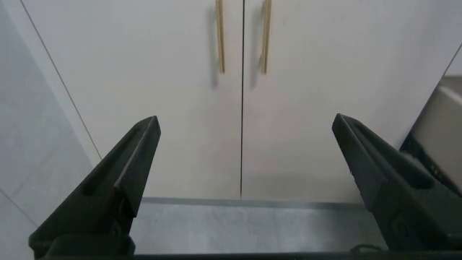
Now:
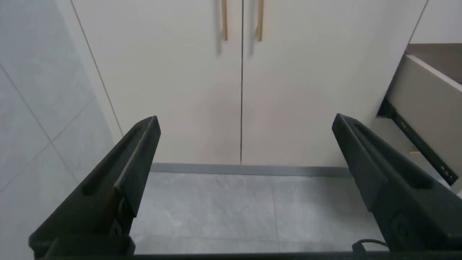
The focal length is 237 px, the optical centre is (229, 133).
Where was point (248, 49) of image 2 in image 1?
[250, 80]
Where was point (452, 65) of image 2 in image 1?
out of view
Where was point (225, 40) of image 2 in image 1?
[222, 72]
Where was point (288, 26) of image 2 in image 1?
[299, 55]
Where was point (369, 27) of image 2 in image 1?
[398, 56]
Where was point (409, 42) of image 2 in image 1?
[444, 75]
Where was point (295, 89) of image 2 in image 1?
[305, 123]
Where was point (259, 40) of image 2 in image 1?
[263, 72]
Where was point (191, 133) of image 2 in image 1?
[184, 168]
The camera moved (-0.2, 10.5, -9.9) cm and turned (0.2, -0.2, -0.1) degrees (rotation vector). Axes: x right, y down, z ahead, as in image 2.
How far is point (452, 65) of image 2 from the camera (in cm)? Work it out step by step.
Same point in image 1: out of view, so can't triangulate
Estimated depth ≈ 60.7 cm
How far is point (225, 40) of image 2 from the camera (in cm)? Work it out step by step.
Same point in image 1: (222, 72)
Lens distortion: small
Corrected for the turn = (222, 72) rotated by (-0.2, 0.2, 0.1) degrees = (223, 73)
Parallax in y = 73 − 40 = 33 px
Pixels from centre = 73 − 133 = -60 px
Depth = (focal length × move down − pixels from centre × move ahead) / parallax = (237 × 10.5 − (-60) × (-9.9)) / 33 = (2488.5 − 594) / 33 = 1894.5 / 33 = 57.4 cm
